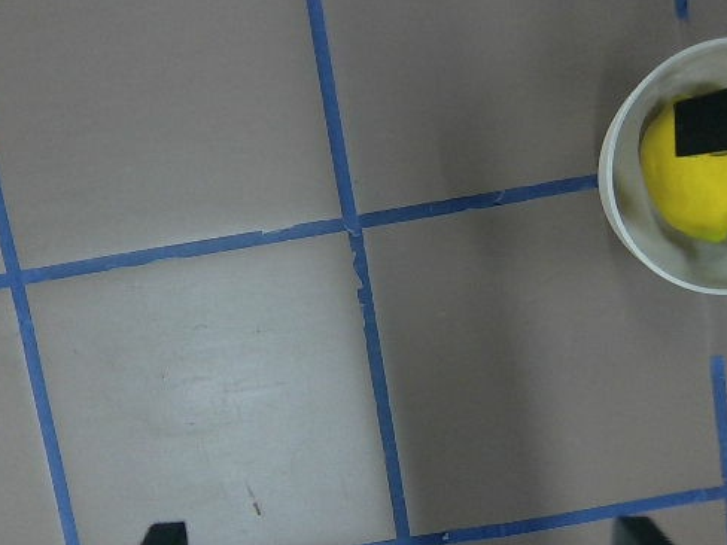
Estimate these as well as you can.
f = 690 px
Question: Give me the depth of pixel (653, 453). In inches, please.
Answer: roughly 19.9 inches

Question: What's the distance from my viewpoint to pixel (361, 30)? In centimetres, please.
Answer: roughly 46.7 centimetres

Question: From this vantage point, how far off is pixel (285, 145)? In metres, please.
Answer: roughly 0.473 metres

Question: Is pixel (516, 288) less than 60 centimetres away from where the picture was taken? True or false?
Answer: true

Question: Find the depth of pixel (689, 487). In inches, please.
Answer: roughly 20.0 inches

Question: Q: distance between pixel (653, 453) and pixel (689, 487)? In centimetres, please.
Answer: roughly 3.8 centimetres

